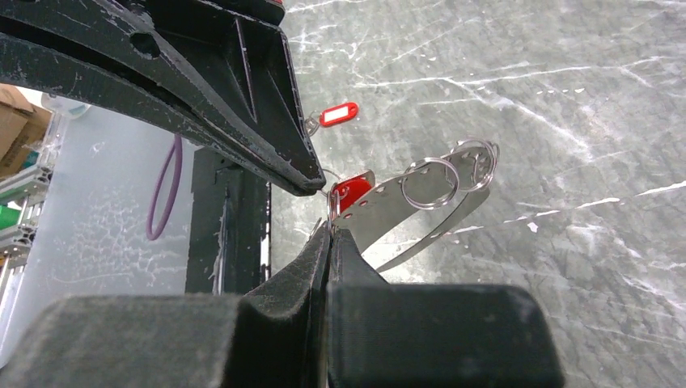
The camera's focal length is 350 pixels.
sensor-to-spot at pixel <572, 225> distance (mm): 269
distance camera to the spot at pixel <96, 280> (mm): 490
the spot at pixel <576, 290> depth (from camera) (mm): 253
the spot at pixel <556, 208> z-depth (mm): 277
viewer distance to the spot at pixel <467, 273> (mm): 289
